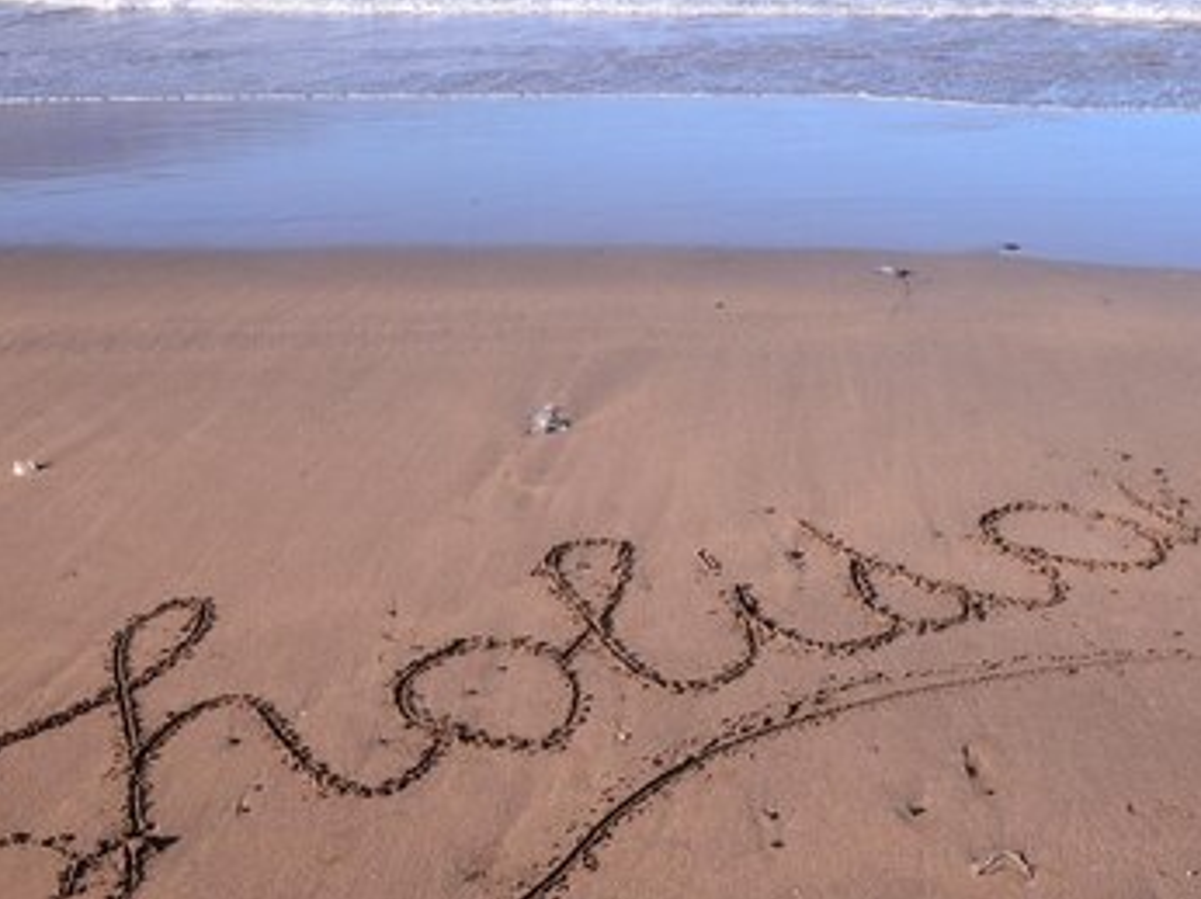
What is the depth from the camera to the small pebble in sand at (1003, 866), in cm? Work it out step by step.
Edge pixels: (970, 866), (1036, 869)
Actual size across the line of sight ≈ 15.8 cm
Apparent size = sqrt((1036 - 970)^2 + (869 - 866)^2) = 66 px
Focal length ≈ 1370 px
Depth = focal length * actual size / apparent size = 1370 * 15.8 / 66 = 328.0 cm
